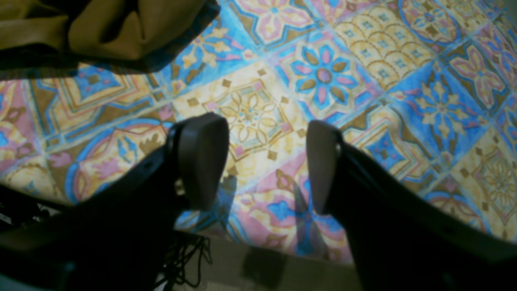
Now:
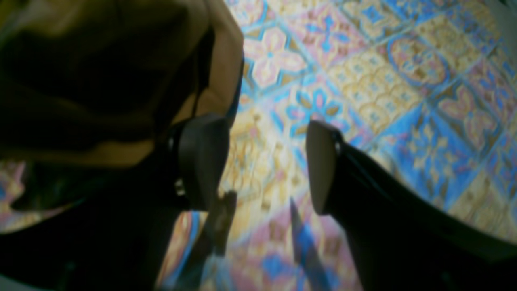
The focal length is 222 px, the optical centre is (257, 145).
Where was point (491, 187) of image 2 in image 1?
[499, 144]
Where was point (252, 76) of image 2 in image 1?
[256, 32]
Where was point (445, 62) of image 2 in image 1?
[456, 22]
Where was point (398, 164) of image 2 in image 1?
[407, 120]
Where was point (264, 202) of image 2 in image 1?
[270, 152]
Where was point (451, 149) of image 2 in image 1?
[461, 106]
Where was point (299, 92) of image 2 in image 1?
[304, 48]
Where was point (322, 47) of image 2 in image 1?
[330, 2]
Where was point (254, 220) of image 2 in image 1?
[260, 169]
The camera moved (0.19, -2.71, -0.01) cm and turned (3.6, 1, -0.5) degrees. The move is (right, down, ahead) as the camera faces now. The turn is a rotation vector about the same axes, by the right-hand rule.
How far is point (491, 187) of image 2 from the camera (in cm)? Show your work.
Same point in image 1: (499, 144)
Lens distortion: small
With the camera's turn undone = (499, 144) rotated by (-3.6, -1, 0.5) degrees = (491, 160)
Parallax in y = 160 - 187 = -27 px
Pixels from centre = 160 - 145 = 15 px
Depth = (focal length · move down - pixels from centre · move ahead) / parallax = (222 · (-2.71) - 15 · (-0.01)) / (-27) = (-601.62 - (-0.15)) / (-27) = -601.47 / (-27) = 22.3 cm
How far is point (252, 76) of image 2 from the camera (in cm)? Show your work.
Same point in image 1: (256, 32)
Lens distortion: small
With the camera's turn undone = (256, 32) rotated by (-3.6, -1, 0.5) degrees = (253, 49)
Parallax in y = 49 - 76 = -27 px
Pixels from centre = 49 - 145 = -96 px
Depth = (focal length · move down - pixels from centre · move ahead) / parallax = (222 · (-2.71) - (-96) · (-0.01)) / (-27) = (-601.62 - 0.96) / (-27) = -602.58 / (-27) = 22.3 cm
